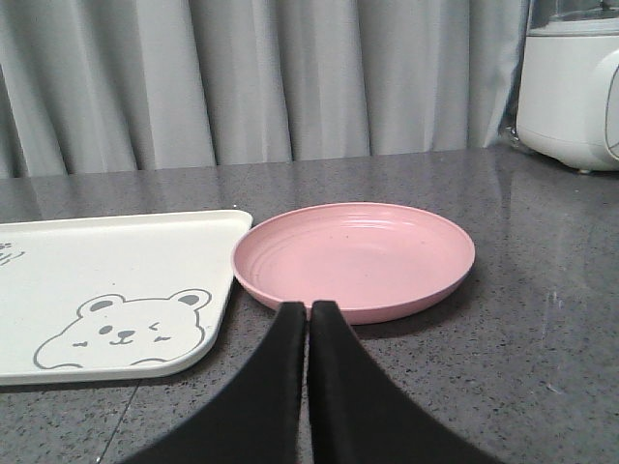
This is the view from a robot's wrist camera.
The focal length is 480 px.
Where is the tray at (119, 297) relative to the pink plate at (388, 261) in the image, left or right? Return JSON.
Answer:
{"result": "left"}
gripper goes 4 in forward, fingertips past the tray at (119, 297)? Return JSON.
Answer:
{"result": false}
